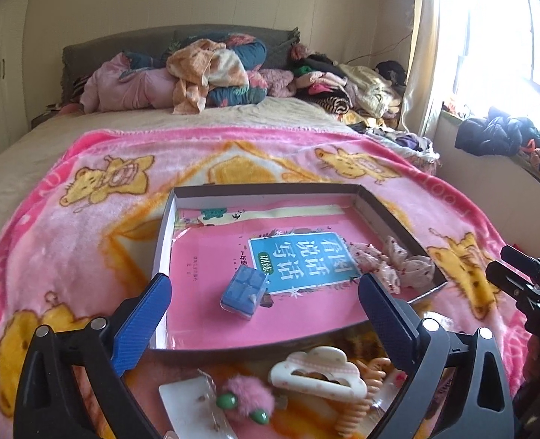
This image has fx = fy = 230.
depth from camera for the shallow cardboard tray located at x=163, y=236
22.6 cm.
What's the 3D distance the shallow cardboard tray located at x=163, y=236 to point x=308, y=41?
239.8 cm.
How far is the pink fluffy clip located at x=249, y=394 from the dotted fabric scrunchie located at x=406, y=262?
21.3 cm.
What's the depth to the small blue box located at x=243, y=292?
19.2 cm.
Depth comparison between the pink fluffy clip located at x=249, y=394 and the dotted fabric scrunchie located at x=406, y=262: which is farther?
The dotted fabric scrunchie.
Point x=308, y=41 or point x=450, y=218, farther from camera?
Point x=308, y=41.
